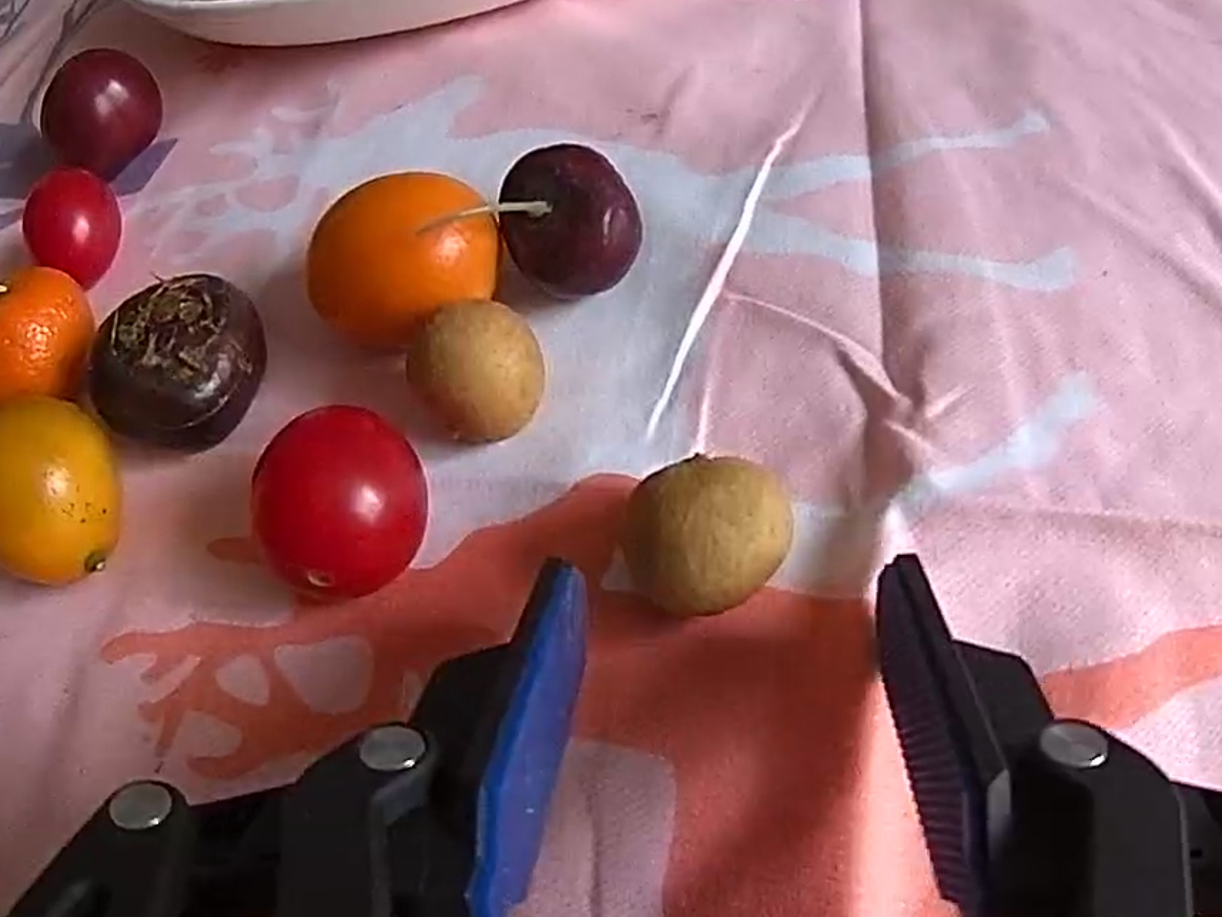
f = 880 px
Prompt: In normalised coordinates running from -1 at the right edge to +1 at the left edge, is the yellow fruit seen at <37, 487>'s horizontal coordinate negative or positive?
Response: positive

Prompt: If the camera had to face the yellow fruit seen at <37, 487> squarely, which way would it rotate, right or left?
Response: left

